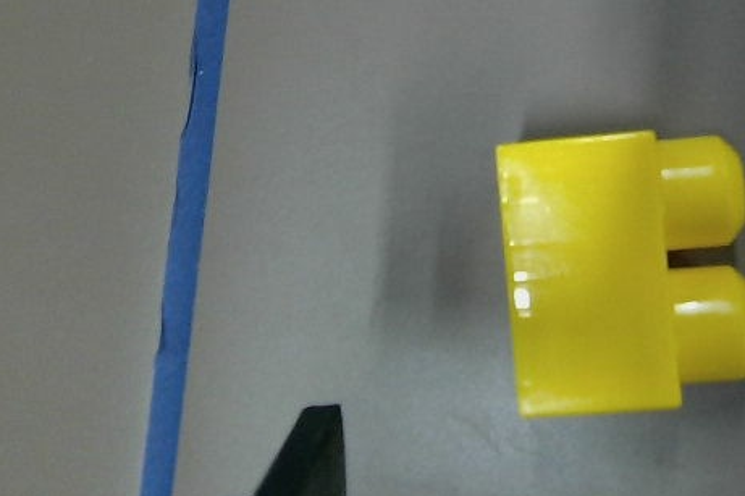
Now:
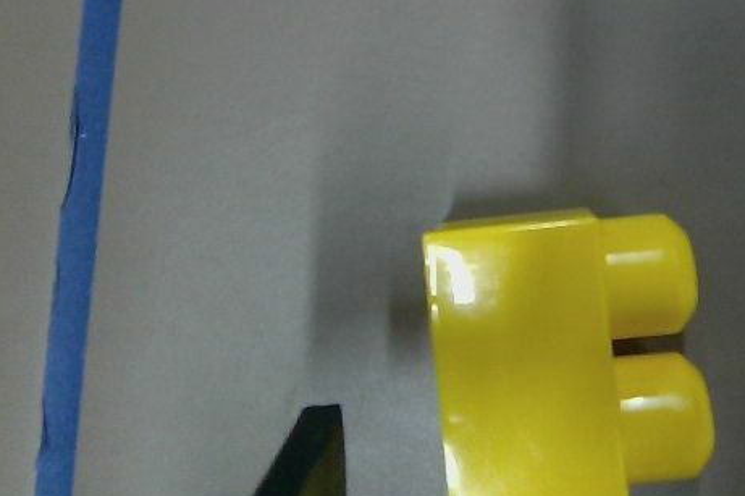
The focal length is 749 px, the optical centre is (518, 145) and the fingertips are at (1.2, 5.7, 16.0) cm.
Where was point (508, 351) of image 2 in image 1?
[571, 255]
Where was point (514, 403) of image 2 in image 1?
[576, 303]
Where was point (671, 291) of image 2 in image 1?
[722, 205]
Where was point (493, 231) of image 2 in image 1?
[560, 144]
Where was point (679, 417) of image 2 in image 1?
[729, 322]
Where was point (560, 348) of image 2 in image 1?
[619, 253]
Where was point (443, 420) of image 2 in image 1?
[512, 318]
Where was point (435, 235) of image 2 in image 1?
[508, 147]
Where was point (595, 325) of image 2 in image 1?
[651, 233]
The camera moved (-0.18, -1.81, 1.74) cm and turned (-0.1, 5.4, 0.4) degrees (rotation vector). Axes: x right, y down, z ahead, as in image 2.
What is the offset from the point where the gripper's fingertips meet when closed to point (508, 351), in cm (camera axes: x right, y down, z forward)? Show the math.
Same point in image 1: (571, 255)
Lens distortion: small
Corrected for the turn = (571, 255) rotated by (0.1, -5.4, -0.4) degrees = (501, 253)
Parallax in y = 253 - 351 = -98 px
Pixels from centre = 253 - 145 = 108 px
Depth = (focal length × move down - pixels from centre × move ahead) / parallax = (749 × (-1.81) - 108 × 1.74) / (-98) = (-1355.69 - 187.92) / (-98) = -1543.61 / (-98) = 15.8 cm
Right of the camera = (x - centre x) × depth / focal length = (508 - 518) × 15.8 / 749 = -0.2 cm
Down from the camera = (y - centre y) × depth / focal length = (351 - 145) × 15.8 / 749 = 4.3 cm
Offset = (right, down, depth) - fingertips = (-0.2, 4.3, 15.8) - (1.2, 5.7, 16.0) = (-1.4, -1.4, -0.2) cm
Between the fingers? maybe
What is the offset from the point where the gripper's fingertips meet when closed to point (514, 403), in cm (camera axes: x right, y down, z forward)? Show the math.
Same point in image 1: (576, 303)
Lens distortion: small
Corrected for the turn = (576, 303) rotated by (0.1, -5.4, -0.4) degrees = (506, 301)
Parallax in y = 301 - 403 = -102 px
Pixels from centre = 301 - 145 = 156 px
Depth = (focal length × move down - pixels from centre × move ahead) / parallax = (749 × (-1.81) - 156 × 1.74) / (-102) = (-1355.69 - 271.44) / (-102) = -1627.13 / (-102) = 16.0 cm
Right of the camera = (x - centre x) × depth / focal length = (514 - 518) × 16.0 / 749 = -0.1 cm
Down from the camera = (y - centre y) × depth / focal length = (403 - 145) × 16.0 / 749 = 5.5 cm
Offset = (right, down, depth) - fingertips = (-0.1, 5.5, 16.0) - (1.2, 5.7, 16.0) = (-1.3, -0.2, 0.0) cm
Between the fingers? yes
